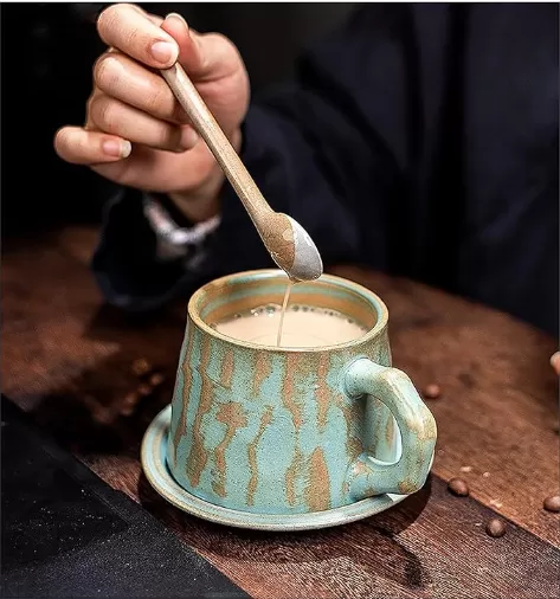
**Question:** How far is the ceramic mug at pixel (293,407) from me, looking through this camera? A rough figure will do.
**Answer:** 22 inches

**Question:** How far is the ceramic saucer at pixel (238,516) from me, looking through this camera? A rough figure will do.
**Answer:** 22 inches

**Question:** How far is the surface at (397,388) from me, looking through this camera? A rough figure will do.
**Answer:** 21 inches

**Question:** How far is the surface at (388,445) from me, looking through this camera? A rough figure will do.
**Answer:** 23 inches

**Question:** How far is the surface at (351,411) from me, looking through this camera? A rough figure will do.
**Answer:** 22 inches

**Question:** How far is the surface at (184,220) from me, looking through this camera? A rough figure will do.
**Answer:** 33 inches

